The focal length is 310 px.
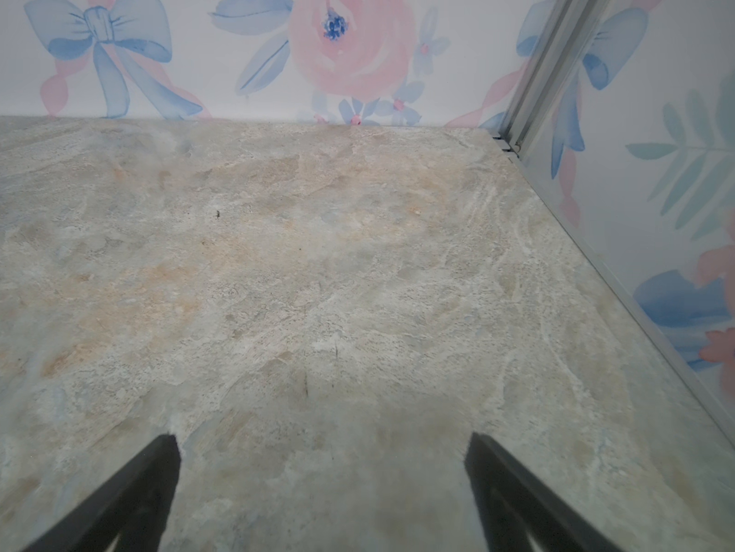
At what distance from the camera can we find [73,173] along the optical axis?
0.850 feet

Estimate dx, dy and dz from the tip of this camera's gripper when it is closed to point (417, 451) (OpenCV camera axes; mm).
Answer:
(37, 36, 73)

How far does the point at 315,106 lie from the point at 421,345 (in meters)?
0.324

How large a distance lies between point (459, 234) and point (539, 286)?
0.071m

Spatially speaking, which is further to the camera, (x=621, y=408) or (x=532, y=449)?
(x=621, y=408)

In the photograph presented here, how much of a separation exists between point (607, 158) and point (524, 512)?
38.6 cm

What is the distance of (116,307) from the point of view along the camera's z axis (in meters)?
0.186

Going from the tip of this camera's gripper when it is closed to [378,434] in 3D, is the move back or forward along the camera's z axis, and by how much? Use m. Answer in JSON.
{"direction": "forward", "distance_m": 0.074}

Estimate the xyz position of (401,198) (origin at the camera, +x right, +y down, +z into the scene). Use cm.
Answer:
(3.0, -7.0, 30.4)

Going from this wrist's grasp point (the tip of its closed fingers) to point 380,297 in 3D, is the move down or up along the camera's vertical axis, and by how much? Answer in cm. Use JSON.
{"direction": "up", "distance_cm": 3.6}

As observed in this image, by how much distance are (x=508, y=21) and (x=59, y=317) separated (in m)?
0.502

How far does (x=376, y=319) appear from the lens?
0.700ft

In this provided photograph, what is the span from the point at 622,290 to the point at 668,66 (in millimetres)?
185

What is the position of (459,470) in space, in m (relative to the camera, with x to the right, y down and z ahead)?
(0.046, 0.093, 0.165)

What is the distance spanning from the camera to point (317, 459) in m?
0.155

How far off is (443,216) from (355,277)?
4.41 inches

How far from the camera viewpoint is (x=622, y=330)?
0.242 m

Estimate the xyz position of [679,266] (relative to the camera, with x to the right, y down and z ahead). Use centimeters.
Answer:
(26.0, -0.7, 29.9)

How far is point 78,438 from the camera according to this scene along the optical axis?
13.9 centimetres

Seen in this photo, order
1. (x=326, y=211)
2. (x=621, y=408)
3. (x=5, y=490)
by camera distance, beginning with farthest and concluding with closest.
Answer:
(x=326, y=211) > (x=621, y=408) > (x=5, y=490)

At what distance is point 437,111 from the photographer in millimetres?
426

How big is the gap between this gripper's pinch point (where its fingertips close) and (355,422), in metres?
0.080

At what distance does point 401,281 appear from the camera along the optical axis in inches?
9.39

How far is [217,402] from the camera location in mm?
163

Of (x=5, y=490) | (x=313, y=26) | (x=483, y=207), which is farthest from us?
(x=313, y=26)

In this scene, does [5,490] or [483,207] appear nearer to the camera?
[5,490]

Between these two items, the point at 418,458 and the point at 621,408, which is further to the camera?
the point at 621,408
